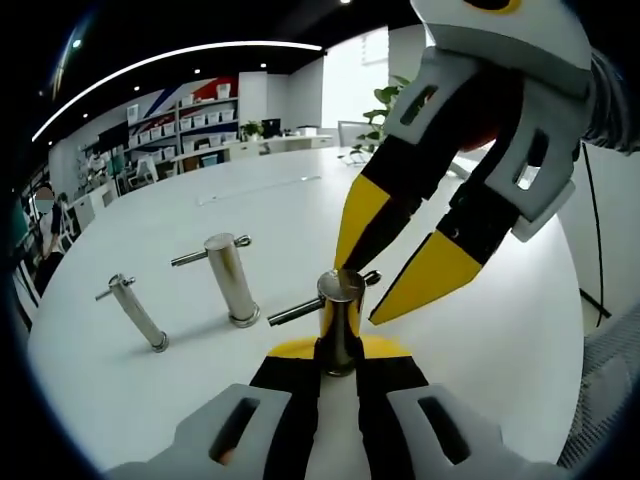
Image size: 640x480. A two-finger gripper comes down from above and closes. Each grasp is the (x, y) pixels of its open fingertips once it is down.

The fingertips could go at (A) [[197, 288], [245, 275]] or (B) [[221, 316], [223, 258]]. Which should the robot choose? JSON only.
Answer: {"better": "B", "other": "too_narrow"}

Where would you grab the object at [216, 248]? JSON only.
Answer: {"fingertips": [[164, 296], [284, 265]]}

